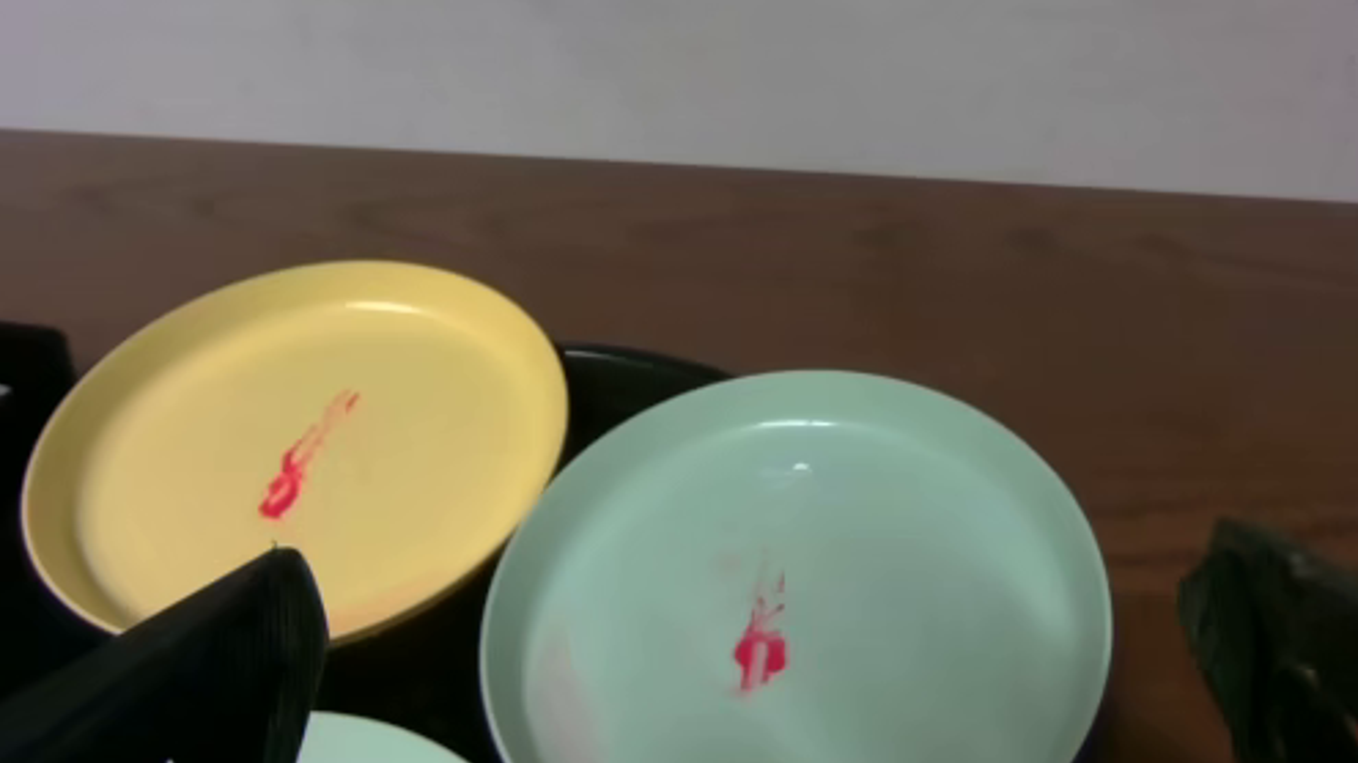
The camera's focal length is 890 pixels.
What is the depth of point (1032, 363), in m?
0.43
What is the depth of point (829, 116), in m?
0.60
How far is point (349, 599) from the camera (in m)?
0.29
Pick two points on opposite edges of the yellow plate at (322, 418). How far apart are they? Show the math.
Actual size ~ 17.9 cm
Opposite edges: (41, 438), (554, 457)
Apparent size = sqrt((554 - 41)**2 + (457 - 438)**2) = 513 px
